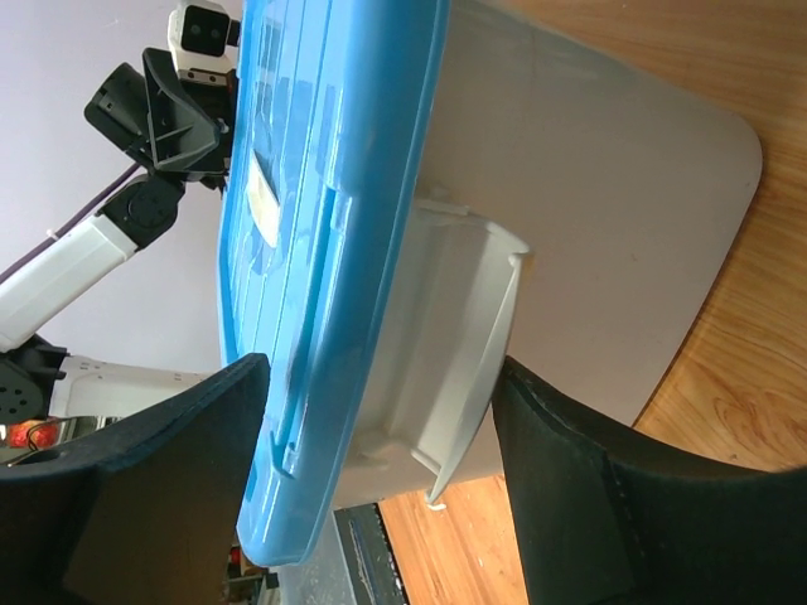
Query: Are my fingertips within 180 millimetres of the blue lid?
A) Yes
B) No
Result: A
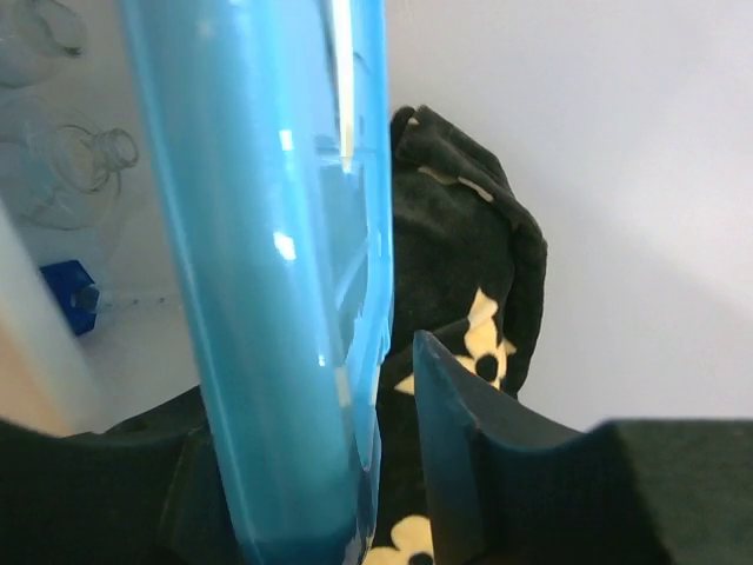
Query: Are my fingertips within 200 millimetres of the black flower-patterned blanket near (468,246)?
A) Yes
B) No
Result: B
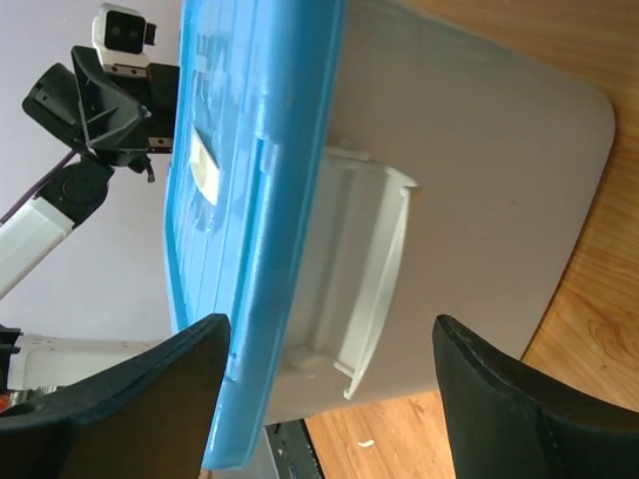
Query: Are my fingertips within 40 millimetres of the blue lid?
A) Yes
B) No
Result: B
